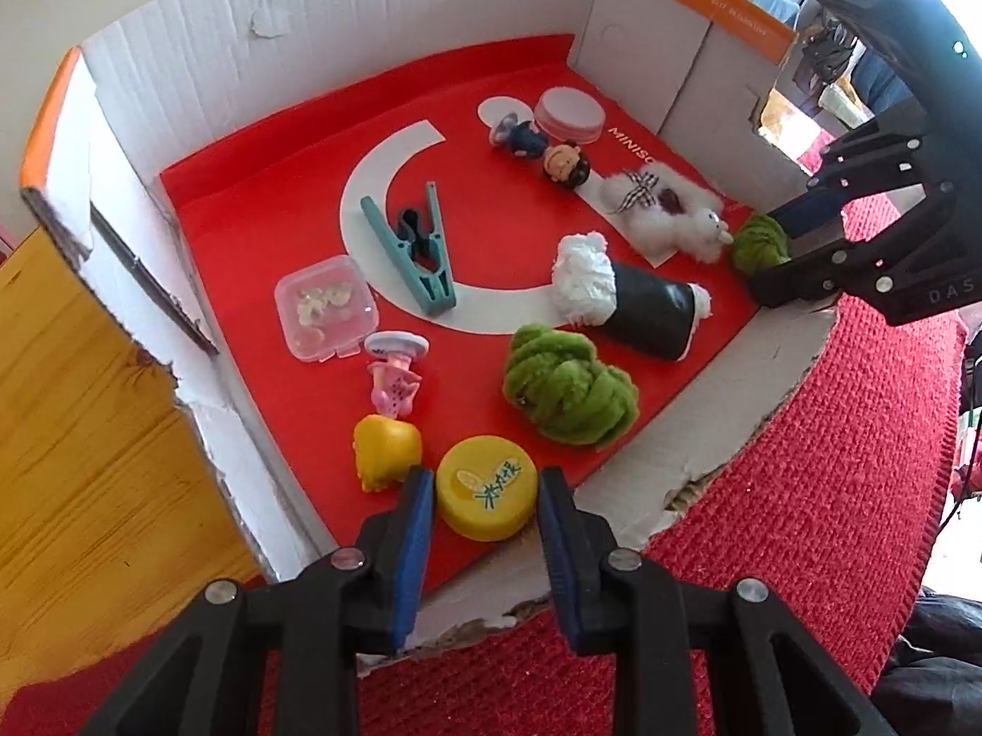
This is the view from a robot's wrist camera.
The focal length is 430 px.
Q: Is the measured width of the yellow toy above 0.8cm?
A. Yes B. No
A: A
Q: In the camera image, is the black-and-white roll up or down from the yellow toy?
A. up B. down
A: A
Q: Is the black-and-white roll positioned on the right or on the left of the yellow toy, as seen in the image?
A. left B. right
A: B
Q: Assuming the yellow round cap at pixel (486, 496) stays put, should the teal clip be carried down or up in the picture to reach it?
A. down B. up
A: A
